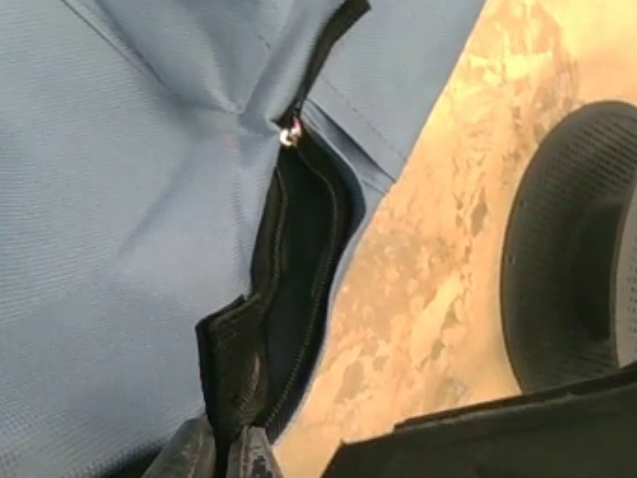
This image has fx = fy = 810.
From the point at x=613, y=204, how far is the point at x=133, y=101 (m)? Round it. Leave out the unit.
0.33
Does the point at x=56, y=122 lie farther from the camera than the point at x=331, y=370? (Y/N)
N
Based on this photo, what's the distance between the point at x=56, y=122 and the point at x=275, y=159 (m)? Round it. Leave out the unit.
0.07
